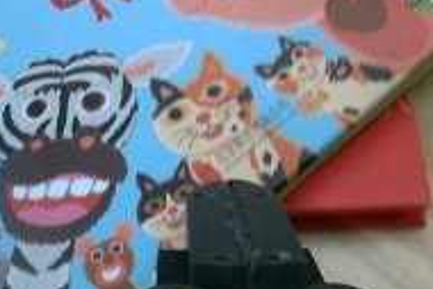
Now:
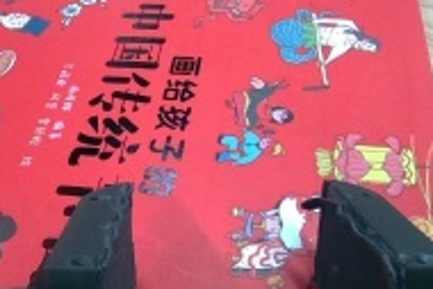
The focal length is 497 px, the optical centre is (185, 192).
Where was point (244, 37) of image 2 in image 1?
out of view
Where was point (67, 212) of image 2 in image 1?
hidden
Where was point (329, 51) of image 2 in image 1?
out of view
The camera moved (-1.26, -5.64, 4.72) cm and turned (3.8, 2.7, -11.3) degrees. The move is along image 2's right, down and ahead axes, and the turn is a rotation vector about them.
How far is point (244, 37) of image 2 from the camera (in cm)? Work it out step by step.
Same point in image 1: out of view, so can't triangulate
Depth ≈ 16.0 cm
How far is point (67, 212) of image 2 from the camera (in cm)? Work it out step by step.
Same point in image 1: hidden, so can't triangulate
Depth ≈ 12.7 cm
